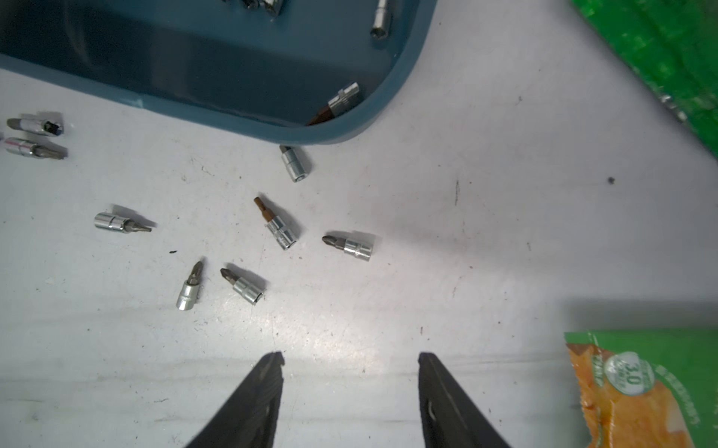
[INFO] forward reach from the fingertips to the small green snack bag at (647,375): 0.8 inches
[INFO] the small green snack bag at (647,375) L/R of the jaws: Right
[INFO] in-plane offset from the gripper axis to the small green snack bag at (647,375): 5.9 inches to the right / 1.3 inches down
